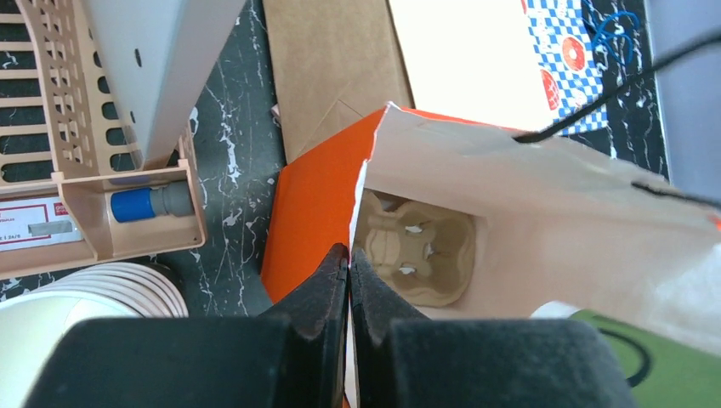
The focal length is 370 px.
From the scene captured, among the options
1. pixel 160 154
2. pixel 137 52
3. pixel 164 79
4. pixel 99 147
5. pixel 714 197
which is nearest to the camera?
pixel 164 79

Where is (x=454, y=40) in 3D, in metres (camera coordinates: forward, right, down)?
(0.395, 0.109, -0.180)

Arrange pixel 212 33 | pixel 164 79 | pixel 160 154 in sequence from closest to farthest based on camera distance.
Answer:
pixel 212 33 → pixel 164 79 → pixel 160 154

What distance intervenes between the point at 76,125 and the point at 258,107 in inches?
6.12

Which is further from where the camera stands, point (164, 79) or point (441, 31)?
point (441, 31)

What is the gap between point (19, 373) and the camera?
0.14 metres

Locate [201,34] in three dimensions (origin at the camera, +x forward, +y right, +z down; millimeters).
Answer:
(113, -48, -54)

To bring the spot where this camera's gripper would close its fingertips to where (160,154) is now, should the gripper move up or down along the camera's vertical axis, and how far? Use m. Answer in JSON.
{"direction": "up", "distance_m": 0.054}

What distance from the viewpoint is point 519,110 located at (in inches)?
15.68

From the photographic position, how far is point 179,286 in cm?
33.8

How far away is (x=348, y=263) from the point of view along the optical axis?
12.3 cm

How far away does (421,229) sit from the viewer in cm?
38.3

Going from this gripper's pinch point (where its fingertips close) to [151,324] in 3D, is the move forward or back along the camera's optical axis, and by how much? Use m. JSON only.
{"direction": "back", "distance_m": 0.116}

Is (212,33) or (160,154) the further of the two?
(160,154)

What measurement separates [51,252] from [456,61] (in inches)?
16.30

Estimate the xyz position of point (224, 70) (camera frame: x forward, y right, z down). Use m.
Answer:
(0.367, -0.130, -0.138)

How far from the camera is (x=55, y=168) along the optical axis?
24.5cm

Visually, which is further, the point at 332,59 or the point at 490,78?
the point at 490,78

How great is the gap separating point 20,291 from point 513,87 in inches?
20.10

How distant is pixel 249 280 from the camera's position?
370 millimetres

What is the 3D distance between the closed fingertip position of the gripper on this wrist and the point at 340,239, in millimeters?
8

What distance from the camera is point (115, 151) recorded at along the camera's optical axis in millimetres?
332

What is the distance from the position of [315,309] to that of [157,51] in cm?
11.0

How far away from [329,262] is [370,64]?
0.28m

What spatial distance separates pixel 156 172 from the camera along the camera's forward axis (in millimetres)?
262

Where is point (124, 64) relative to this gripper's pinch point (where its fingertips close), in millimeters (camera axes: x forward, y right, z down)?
(54, -126, -98)

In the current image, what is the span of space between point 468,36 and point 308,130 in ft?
0.68
